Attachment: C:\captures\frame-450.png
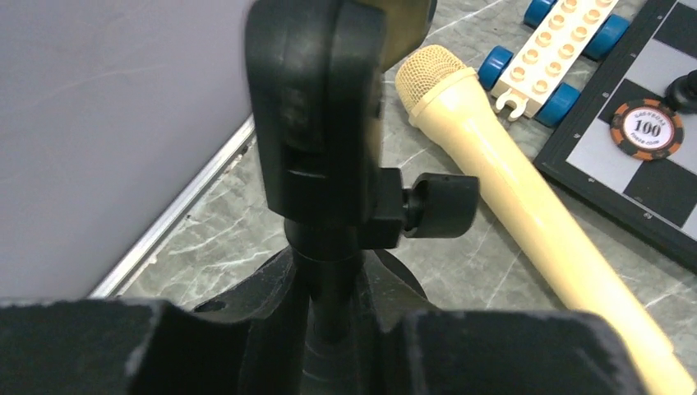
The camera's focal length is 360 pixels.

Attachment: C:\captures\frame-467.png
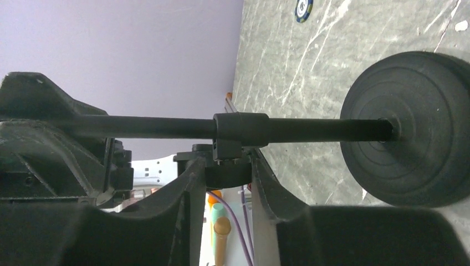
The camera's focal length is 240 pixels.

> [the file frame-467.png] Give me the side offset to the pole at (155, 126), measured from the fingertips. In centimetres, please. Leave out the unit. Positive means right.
-4
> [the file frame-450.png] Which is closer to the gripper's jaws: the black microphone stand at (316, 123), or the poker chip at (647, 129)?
black microphone stand
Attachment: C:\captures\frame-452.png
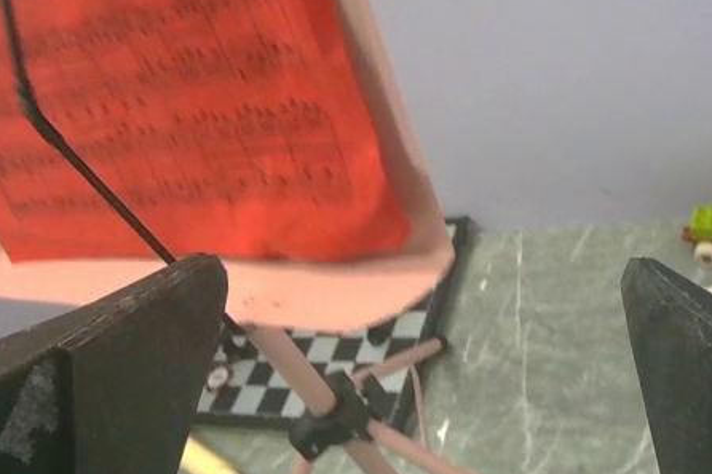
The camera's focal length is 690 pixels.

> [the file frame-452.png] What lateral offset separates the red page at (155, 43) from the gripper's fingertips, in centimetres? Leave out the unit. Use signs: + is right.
-9
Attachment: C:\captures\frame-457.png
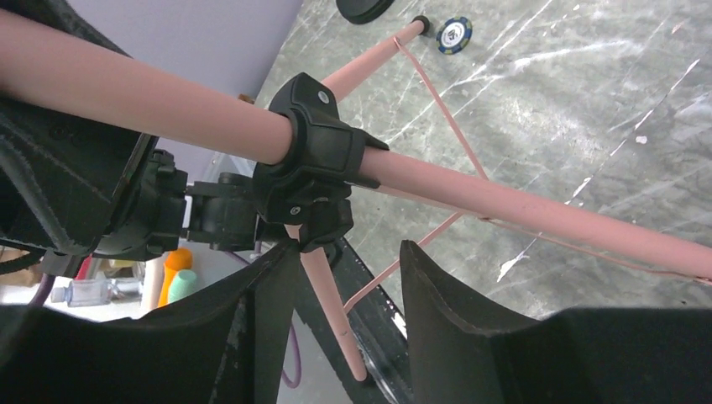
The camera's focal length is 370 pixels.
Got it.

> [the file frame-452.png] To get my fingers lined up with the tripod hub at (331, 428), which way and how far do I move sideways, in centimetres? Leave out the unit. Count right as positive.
-7
